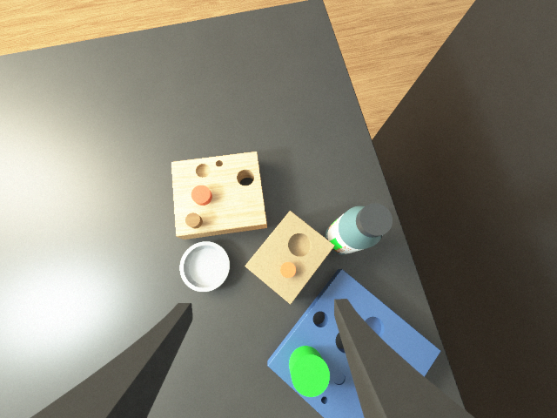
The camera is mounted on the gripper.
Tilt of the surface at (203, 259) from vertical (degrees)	90
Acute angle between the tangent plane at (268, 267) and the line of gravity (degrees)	90
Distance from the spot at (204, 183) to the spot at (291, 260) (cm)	15
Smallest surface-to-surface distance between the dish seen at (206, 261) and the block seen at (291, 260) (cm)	2
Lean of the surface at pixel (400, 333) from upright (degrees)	90
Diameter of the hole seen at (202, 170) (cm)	2
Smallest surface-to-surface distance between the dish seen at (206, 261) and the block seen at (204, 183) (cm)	1
